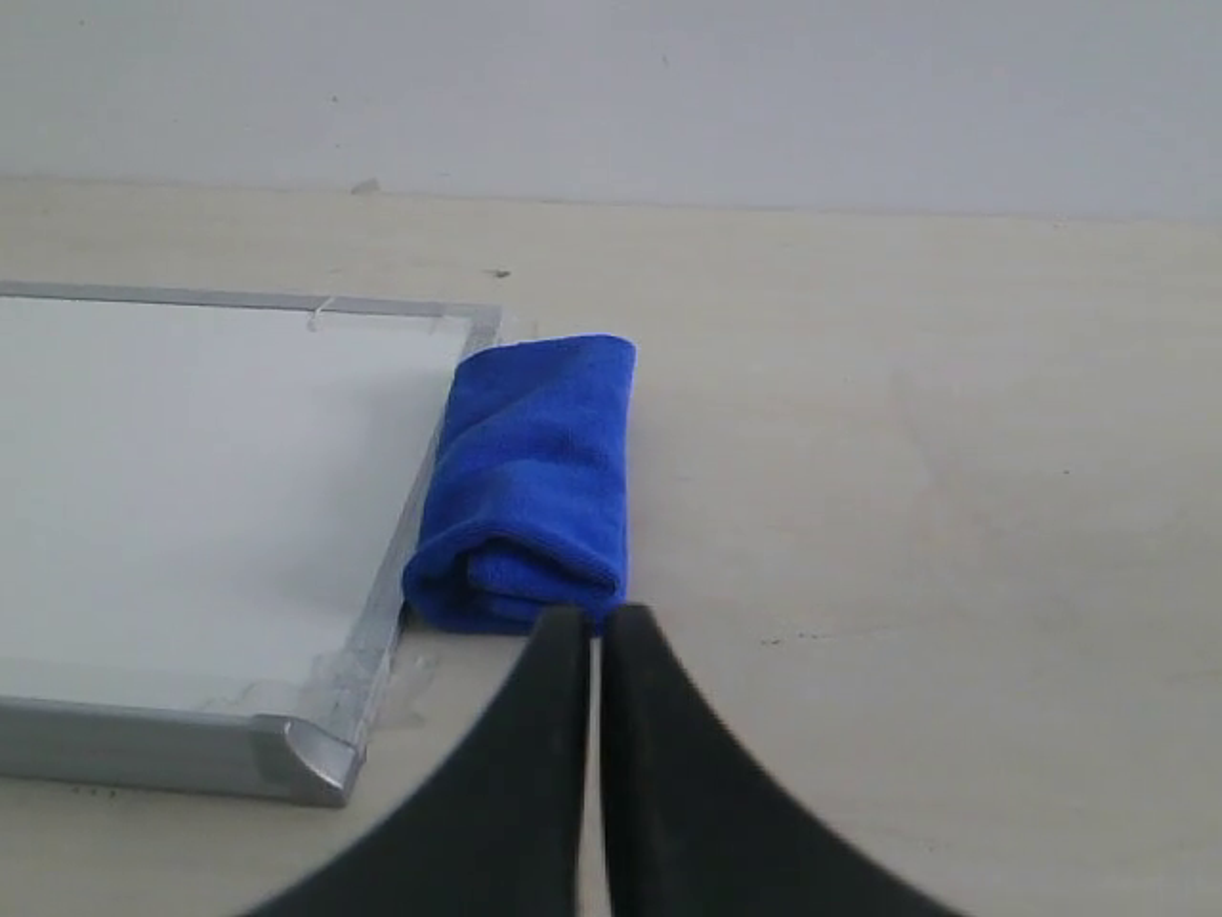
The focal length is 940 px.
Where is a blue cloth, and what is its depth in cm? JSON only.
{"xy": [524, 526], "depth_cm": 33.3}
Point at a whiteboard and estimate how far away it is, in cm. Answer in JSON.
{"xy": [214, 457], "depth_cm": 43.1}
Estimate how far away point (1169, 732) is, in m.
0.319
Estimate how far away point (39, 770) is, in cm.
30.1
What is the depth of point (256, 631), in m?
0.347
